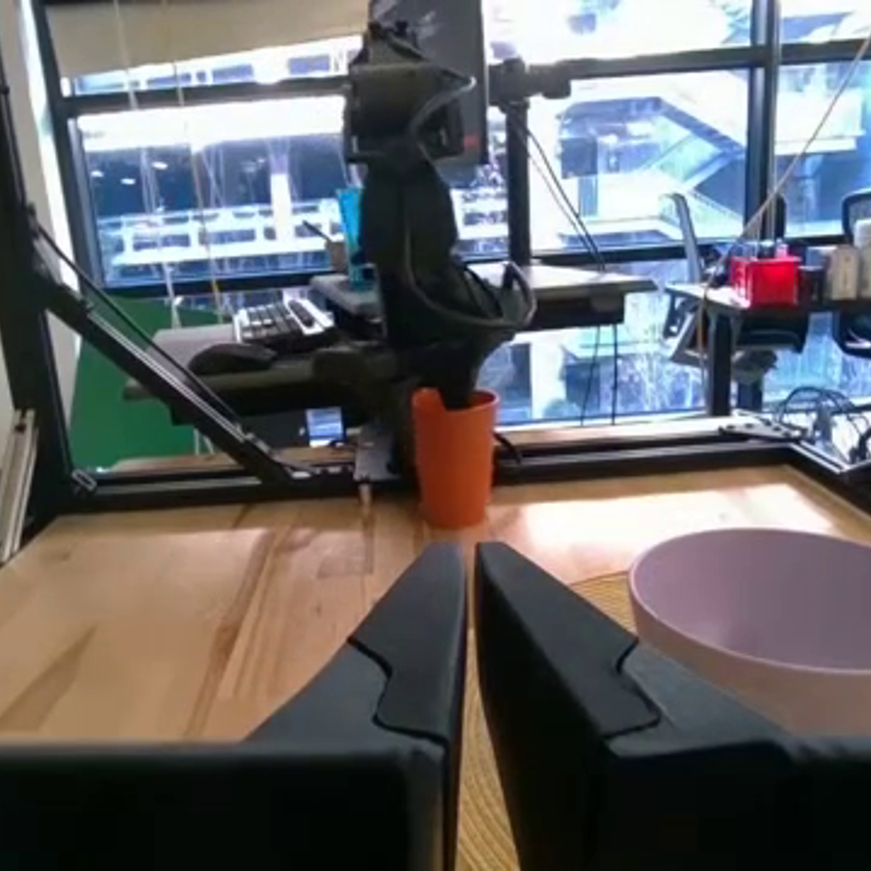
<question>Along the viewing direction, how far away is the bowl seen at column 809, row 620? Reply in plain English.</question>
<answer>Close to 40.1 cm.</answer>
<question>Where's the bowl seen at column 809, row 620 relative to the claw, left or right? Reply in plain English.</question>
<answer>Right, I think.</answer>
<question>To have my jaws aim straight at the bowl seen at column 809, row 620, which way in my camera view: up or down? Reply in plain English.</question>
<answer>Down, in its own frame.</answer>
